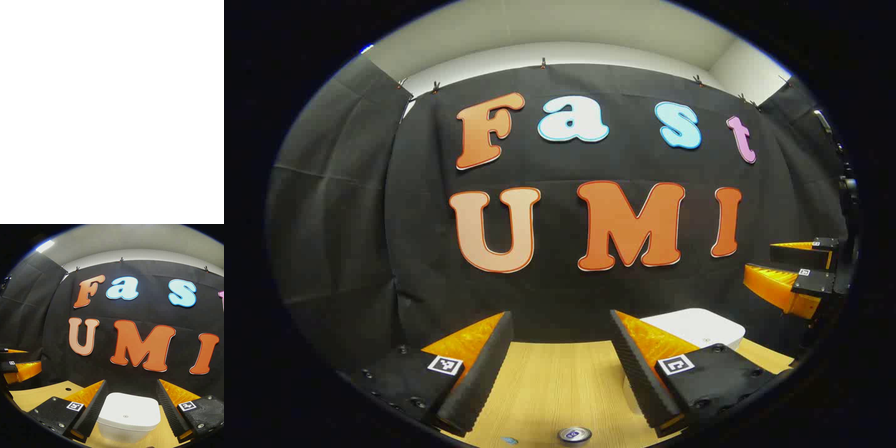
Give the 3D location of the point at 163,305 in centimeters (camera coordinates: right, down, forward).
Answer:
(27.7, -19.9, 47.6)

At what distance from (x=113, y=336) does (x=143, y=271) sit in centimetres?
56.4

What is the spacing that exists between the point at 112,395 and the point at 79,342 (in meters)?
0.511

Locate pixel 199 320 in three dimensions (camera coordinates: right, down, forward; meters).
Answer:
(0.471, -0.106, 0.379)

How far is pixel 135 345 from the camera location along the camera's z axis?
534mm

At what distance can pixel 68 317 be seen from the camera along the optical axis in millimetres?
807

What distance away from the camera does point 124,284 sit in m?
0.591

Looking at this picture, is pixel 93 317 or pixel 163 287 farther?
pixel 93 317

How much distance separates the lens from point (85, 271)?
0.763 metres

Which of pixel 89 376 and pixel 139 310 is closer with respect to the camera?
pixel 139 310

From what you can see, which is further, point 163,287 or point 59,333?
point 59,333

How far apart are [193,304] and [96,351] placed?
69.9 centimetres

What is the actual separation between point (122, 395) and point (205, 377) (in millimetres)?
520

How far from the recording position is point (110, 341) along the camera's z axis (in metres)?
0.610

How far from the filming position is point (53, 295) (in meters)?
0.752

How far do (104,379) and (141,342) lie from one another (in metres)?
0.406

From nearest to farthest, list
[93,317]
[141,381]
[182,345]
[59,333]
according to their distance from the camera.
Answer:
[182,345] < [141,381] < [93,317] < [59,333]

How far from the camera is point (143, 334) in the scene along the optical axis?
517 millimetres

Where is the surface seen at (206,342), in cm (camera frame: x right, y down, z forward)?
(51.1, 4.0, 35.7)

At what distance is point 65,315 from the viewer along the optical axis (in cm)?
80.9

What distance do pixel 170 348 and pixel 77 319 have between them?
2.235 feet

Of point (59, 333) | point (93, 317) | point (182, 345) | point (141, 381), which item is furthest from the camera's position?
point (59, 333)

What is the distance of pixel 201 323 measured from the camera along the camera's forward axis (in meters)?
0.373
